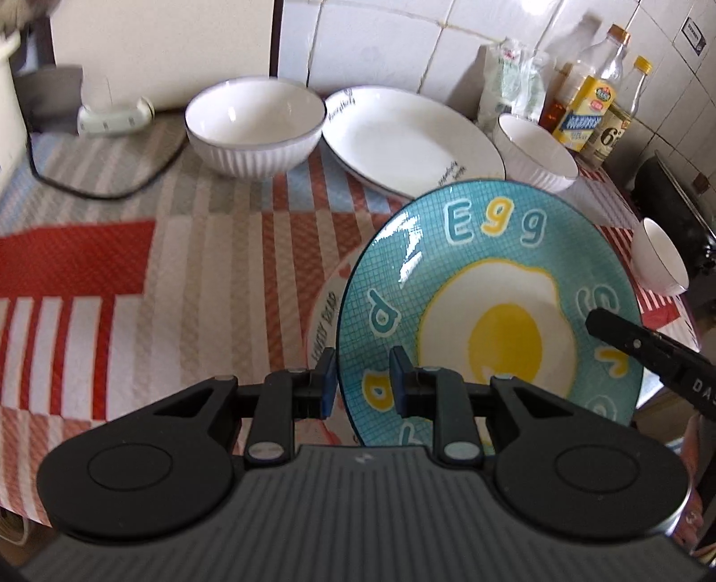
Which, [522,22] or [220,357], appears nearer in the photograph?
[220,357]

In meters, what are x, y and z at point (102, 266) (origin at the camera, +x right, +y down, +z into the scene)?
(-0.197, -0.008, 0.199)

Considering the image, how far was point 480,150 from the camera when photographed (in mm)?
345

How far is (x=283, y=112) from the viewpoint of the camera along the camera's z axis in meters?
0.277

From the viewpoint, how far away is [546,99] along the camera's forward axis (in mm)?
412

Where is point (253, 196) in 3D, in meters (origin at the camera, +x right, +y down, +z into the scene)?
(-0.089, -0.067, 0.264)

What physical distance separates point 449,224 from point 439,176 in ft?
0.536

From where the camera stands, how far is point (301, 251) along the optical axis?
24.7 cm

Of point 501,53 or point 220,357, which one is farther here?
point 501,53

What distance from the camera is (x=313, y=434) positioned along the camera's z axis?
17.9 cm

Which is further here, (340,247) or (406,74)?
(406,74)

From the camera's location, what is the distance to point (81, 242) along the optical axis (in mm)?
201

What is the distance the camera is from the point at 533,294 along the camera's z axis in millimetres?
188

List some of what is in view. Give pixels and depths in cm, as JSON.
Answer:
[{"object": "pink-rimmed plate", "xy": [325, 323], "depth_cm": 18.5}, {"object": "egg plate", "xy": [488, 314], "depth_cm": 18.6}, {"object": "table", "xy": [134, 278], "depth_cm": 20.2}, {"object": "big ribbed bowl", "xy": [255, 130], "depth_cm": 27.9}, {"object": "white oval plate", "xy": [412, 139], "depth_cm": 35.2}]

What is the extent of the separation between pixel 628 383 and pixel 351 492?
0.190m

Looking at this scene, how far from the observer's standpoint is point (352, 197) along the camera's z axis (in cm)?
28.9

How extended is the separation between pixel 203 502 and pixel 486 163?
1.226 feet

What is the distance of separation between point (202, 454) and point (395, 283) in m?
0.130
